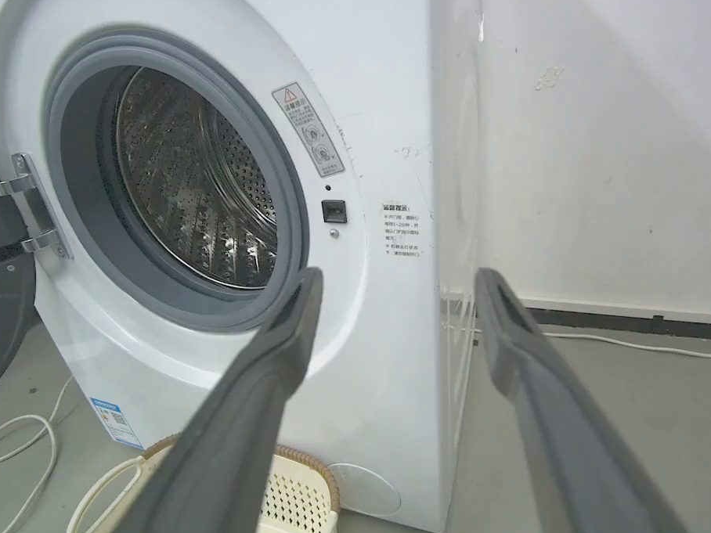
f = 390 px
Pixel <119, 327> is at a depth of 57 centimetres.
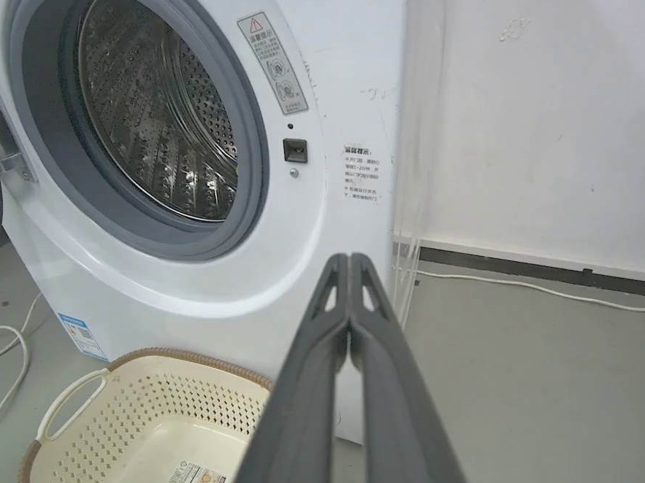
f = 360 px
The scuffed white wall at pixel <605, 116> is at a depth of 64 centimetres.
